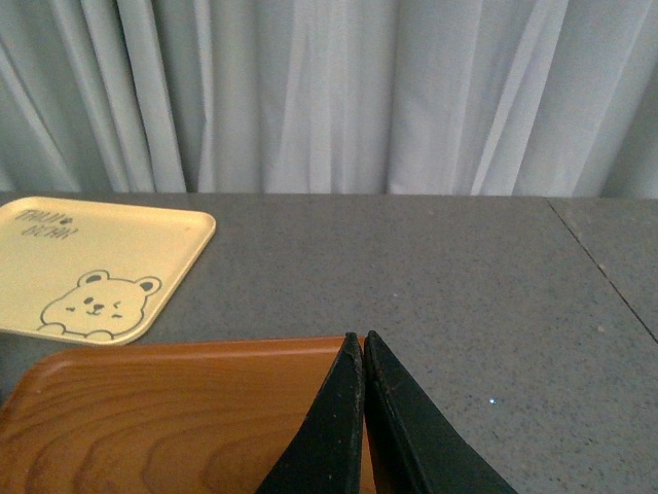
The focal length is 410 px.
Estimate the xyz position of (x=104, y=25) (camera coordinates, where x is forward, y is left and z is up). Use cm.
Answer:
(47.0, 26.1, 26.3)

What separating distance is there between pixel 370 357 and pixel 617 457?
0.308 m

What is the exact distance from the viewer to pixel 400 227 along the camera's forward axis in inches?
21.18

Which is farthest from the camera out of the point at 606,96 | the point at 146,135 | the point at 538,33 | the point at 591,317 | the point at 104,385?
the point at 146,135

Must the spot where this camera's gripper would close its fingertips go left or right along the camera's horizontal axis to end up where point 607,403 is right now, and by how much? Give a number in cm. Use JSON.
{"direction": "right", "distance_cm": 21.4}

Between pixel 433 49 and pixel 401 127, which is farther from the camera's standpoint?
pixel 401 127

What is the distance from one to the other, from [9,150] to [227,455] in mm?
569

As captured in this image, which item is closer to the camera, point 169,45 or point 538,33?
point 538,33

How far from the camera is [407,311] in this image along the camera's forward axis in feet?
1.340

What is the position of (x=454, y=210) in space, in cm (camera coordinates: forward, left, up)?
(57.1, -17.5, 5.8)

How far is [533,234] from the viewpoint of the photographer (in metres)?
0.527

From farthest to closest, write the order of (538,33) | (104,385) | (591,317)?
(538,33) > (591,317) > (104,385)

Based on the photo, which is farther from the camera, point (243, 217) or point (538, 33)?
point (243, 217)

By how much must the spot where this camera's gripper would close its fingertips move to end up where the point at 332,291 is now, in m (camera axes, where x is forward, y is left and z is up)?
(0.333, 0.004, -0.020)

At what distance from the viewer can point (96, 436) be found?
300mm

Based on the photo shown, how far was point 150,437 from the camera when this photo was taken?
29.9cm

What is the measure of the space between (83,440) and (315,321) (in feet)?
0.678

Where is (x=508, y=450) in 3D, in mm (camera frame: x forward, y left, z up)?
(293, -129, -143)

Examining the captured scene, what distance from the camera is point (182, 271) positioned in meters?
0.446

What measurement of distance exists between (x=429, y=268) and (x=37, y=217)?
52.5 centimetres

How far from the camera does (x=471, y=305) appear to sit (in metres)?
0.418

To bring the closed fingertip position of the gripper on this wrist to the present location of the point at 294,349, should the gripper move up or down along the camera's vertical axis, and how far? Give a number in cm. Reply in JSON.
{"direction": "down", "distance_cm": 6.3}

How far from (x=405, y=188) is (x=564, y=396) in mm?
348

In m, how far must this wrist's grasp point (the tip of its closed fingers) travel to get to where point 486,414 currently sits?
0.266

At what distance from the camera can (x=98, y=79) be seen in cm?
50.9

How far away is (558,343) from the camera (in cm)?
37.6

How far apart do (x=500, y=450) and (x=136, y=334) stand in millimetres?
316
